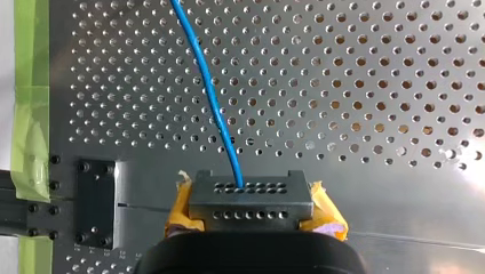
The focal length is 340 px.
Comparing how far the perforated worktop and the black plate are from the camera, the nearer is the perforated worktop.
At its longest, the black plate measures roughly 9.7 centimeters.
